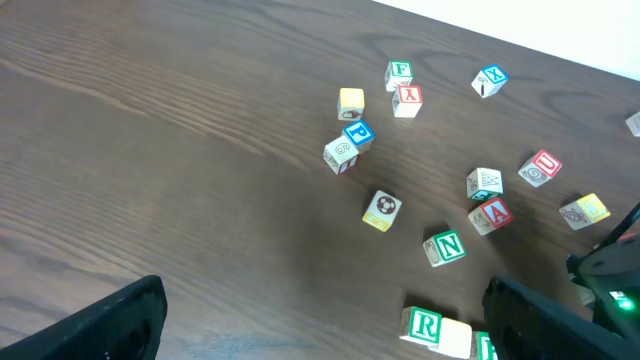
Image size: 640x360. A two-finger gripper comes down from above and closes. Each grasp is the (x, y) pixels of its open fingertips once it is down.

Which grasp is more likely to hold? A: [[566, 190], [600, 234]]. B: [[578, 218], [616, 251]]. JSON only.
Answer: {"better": "A", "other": "finger_hits_object"}

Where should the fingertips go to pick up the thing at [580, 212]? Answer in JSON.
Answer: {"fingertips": [[556, 202], [592, 233]]}

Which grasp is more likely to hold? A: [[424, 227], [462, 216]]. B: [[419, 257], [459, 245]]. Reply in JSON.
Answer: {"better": "B", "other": "misses"}

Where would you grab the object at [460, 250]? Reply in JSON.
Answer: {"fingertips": [[411, 247], [467, 255]]}

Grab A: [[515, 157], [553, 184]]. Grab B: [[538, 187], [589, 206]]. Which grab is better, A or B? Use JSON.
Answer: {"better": "A", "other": "finger_hits_object"}

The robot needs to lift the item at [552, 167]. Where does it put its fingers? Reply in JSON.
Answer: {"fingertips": [[519, 149], [550, 196]]}

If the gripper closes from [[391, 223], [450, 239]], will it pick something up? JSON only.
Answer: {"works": false, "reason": "finger_hits_object"}

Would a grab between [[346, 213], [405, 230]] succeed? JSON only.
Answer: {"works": true}

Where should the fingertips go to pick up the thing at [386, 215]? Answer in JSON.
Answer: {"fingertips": [[359, 203], [399, 224]]}

